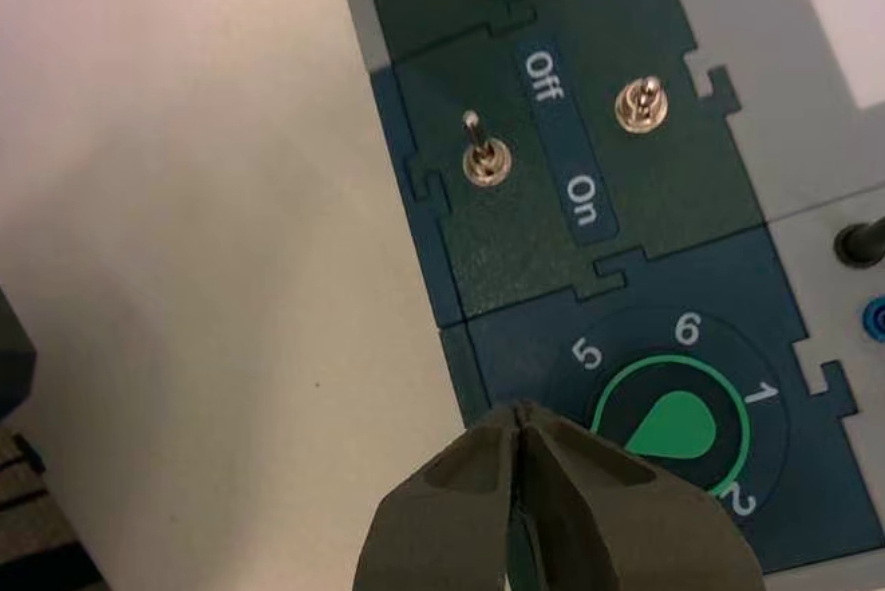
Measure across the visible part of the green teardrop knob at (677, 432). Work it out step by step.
Real size ≈ 1.8 cm
Endpoints: (648, 413), (706, 451)
Size in pixels = √((706 − 648)² + (451 − 413)²) = 69 px
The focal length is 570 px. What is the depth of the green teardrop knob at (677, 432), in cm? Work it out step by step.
Depth = focal length × real size / size in pixels = 570 × 1.8 / 69 = 14.9 cm
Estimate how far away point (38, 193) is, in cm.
34.4
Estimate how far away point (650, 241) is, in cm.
18.0
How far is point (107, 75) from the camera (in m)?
0.342
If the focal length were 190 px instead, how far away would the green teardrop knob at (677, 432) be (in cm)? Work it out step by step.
Depth = focal length × real size / size in pixels = 190 × 1.8 / 69 = 5.0 cm
